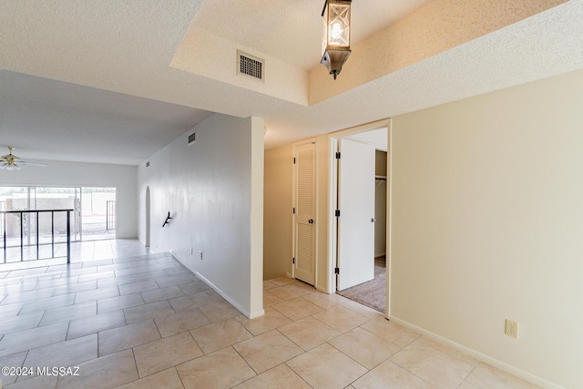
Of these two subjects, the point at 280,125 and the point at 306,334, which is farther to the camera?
the point at 280,125

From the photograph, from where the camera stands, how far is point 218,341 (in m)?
2.32

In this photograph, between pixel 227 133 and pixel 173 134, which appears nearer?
pixel 227 133

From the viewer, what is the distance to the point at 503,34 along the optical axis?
129 centimetres

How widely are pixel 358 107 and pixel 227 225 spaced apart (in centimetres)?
208

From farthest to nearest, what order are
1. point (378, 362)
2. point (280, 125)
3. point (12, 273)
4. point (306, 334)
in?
point (12, 273), point (280, 125), point (306, 334), point (378, 362)

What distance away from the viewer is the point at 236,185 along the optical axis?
303cm

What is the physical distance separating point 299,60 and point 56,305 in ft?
12.7

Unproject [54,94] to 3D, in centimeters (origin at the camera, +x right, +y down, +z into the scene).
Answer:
(-261, -110, 279)

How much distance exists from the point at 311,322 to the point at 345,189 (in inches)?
70.3

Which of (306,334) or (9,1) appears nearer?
(9,1)

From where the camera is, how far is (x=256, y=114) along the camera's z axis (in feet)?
8.82

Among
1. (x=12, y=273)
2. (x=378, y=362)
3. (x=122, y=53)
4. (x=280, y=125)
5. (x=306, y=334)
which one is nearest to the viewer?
(x=122, y=53)

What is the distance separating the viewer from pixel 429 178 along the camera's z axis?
2422mm

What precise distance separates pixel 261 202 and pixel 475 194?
6.64ft

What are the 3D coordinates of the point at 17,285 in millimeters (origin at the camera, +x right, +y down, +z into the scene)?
(-3938, 1310, 3643)

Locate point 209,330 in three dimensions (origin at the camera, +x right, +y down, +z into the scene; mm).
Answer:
(-820, 1351, 2520)

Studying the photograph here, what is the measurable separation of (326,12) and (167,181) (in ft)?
17.7

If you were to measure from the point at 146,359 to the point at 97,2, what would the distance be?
2401mm

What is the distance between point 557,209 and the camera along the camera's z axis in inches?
69.0

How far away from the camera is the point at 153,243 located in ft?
22.5

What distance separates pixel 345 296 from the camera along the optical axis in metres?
3.40

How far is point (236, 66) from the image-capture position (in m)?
1.94
